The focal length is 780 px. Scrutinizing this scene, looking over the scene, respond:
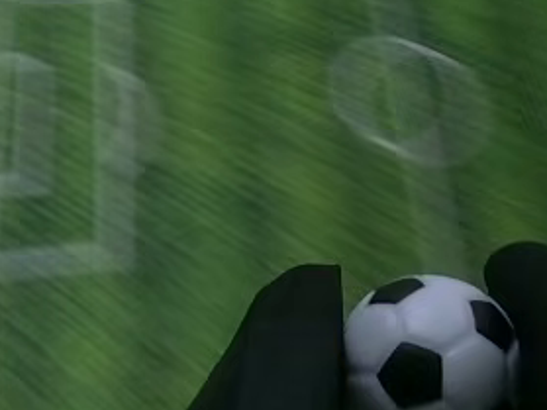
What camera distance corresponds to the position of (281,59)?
22.0 cm

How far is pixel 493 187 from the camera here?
0.672 ft

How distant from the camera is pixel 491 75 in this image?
0.728 ft

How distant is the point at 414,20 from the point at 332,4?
0.025 metres

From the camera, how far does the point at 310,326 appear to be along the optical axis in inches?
3.06

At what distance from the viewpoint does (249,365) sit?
0.235ft

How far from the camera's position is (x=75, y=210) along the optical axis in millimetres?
191

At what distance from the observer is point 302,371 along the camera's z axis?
7.1 centimetres

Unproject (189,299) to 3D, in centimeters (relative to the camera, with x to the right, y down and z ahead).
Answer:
(-1.9, 2.2, 18.2)

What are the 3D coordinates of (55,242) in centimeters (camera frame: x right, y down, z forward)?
(-4.9, 0.9, 18.7)

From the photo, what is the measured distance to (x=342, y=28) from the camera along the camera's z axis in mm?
228

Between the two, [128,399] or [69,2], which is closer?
[128,399]

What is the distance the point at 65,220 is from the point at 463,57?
0.393 ft

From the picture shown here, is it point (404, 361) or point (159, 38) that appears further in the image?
point (159, 38)

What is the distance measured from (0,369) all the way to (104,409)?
0.94 inches

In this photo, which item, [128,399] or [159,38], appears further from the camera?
[159,38]

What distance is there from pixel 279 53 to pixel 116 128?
5.0 centimetres

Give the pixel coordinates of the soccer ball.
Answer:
(430, 373)
